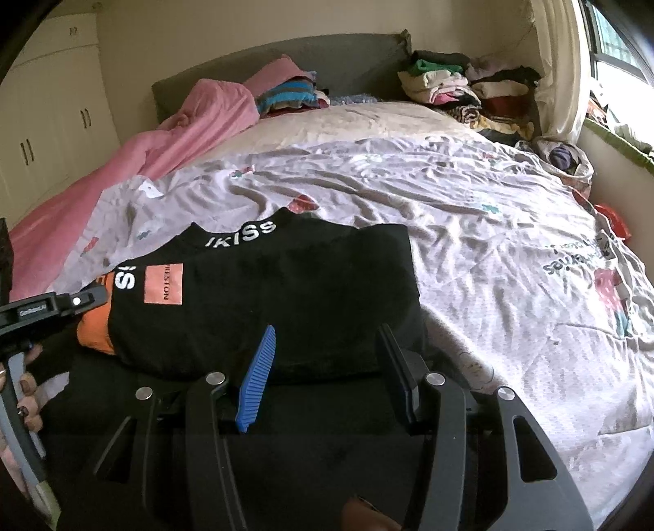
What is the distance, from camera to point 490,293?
0.207 m

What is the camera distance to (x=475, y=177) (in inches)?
15.45

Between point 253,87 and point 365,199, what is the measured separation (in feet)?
4.958

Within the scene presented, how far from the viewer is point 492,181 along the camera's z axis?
380 millimetres

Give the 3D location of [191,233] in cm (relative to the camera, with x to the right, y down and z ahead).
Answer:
(-18.2, -4.8, 30.5)

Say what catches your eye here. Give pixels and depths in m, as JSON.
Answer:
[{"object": "grey headboard", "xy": [327, 57], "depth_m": 1.366}, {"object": "pink blanket", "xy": [184, 135], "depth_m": 0.798}, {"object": "wrinkled pale printed sheet", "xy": [491, 252], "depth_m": 0.243}]

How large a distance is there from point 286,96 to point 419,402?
1.653 meters

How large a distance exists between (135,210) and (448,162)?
2.224 ft

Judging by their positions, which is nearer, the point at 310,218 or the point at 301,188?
the point at 310,218

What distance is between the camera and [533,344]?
0.150m

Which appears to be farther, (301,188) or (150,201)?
(150,201)

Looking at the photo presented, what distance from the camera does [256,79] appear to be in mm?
1319

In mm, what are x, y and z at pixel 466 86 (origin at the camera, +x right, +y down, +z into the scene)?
(887, -1137, 1065)

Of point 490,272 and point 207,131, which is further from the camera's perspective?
point 207,131

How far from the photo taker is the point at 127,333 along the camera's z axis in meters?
0.188

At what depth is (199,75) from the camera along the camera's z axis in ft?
4.520

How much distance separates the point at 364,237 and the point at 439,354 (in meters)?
0.146

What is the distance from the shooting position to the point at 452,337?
167 mm
